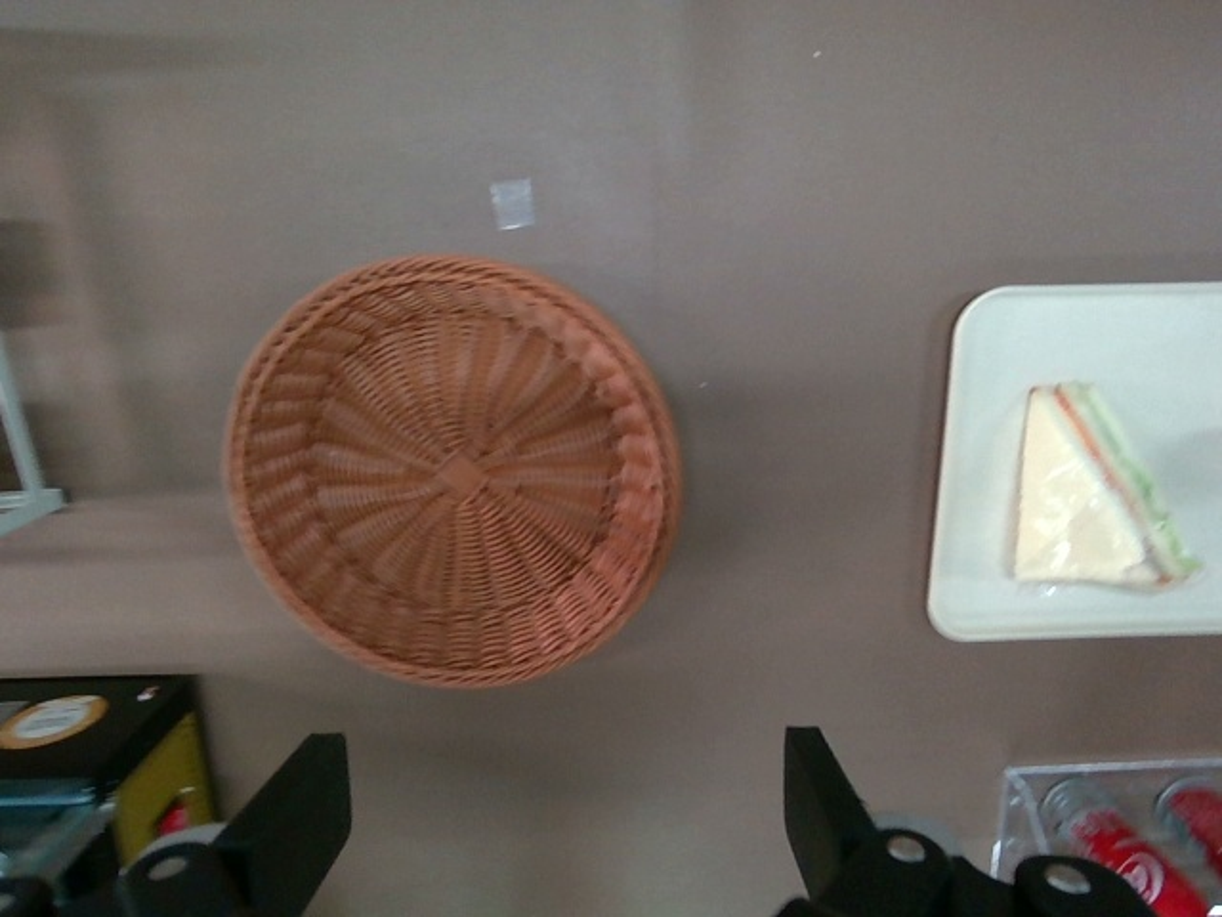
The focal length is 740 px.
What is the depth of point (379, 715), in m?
0.59
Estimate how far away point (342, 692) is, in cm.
58.6
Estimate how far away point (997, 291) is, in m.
0.50
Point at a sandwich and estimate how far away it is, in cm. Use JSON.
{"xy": [1096, 495], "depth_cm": 54.5}
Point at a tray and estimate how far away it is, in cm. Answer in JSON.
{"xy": [984, 459], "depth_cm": 53.7}
